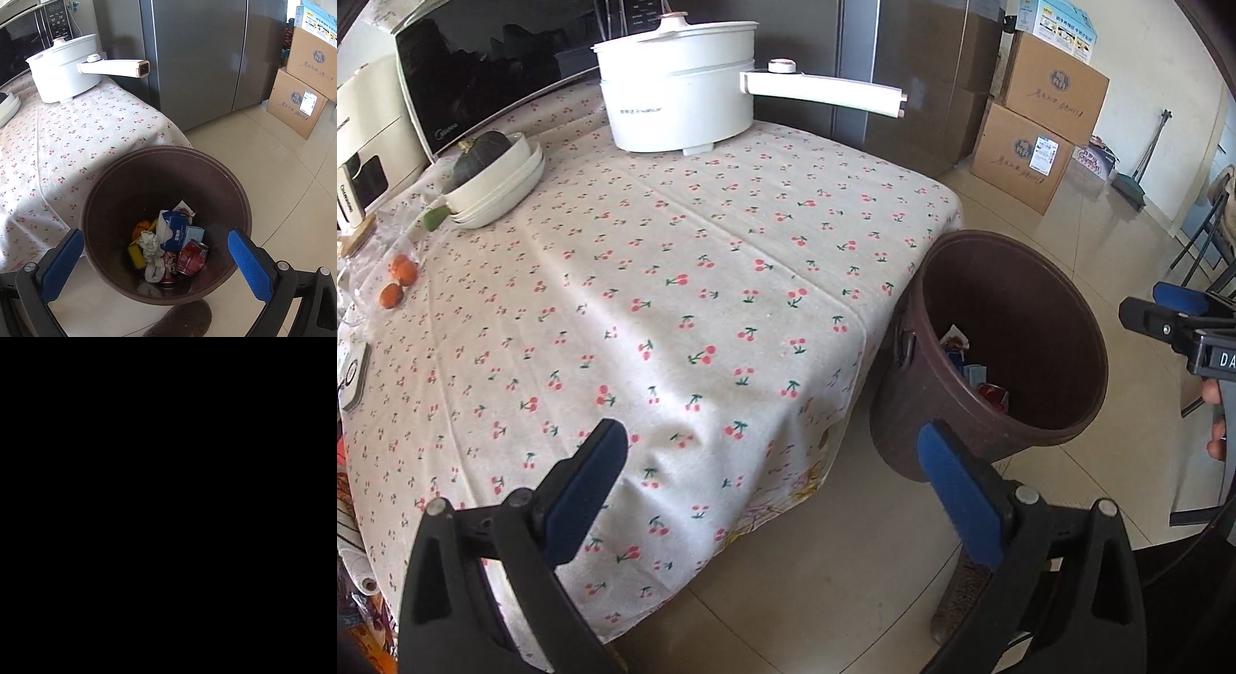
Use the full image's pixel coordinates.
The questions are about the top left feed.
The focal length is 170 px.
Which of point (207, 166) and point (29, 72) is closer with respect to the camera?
point (207, 166)

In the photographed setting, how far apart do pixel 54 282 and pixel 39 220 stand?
24.8cm

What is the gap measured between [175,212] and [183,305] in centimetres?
25.4

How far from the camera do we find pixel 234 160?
664 mm

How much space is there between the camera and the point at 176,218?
41.9 centimetres

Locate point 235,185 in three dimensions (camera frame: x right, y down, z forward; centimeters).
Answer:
(10.9, 2.6, 26.5)

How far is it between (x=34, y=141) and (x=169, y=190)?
1.112 ft

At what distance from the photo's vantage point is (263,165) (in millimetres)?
654

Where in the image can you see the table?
(49,161)

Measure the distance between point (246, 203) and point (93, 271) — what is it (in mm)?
456

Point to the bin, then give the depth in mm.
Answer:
[240,196], 255 mm

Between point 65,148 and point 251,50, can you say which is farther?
point 251,50

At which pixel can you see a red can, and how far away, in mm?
(192,256), 366 mm

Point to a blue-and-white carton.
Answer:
(174, 229)

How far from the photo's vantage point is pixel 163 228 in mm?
407

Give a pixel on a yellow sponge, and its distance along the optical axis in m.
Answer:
[136,255], 0.374 m

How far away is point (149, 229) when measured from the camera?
42.9cm

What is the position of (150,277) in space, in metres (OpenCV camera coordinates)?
(-0.040, 0.261, 0.354)

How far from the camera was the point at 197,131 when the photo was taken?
30.11 inches

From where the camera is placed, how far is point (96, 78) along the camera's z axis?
453 mm

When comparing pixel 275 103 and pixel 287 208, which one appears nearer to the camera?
pixel 287 208

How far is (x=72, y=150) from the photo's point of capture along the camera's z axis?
0.909 ft
